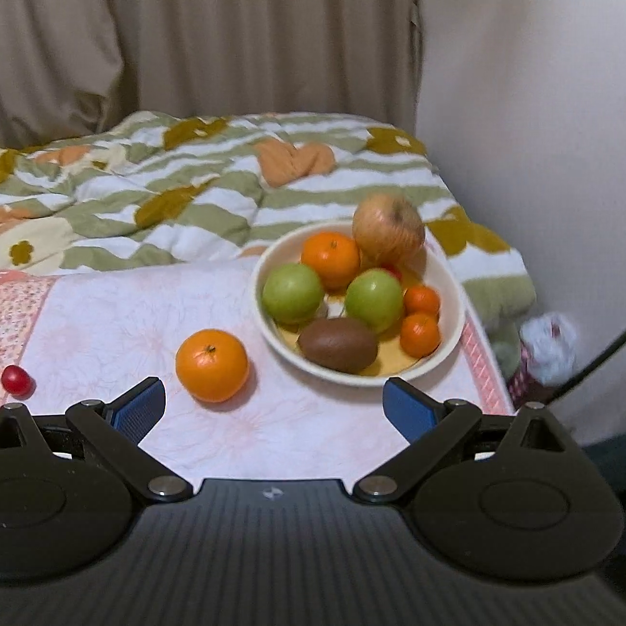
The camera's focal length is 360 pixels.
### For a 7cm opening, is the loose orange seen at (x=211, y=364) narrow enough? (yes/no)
Yes

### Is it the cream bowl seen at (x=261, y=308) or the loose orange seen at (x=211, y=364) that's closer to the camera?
loose orange

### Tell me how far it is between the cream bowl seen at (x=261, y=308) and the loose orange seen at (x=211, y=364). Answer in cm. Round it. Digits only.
7

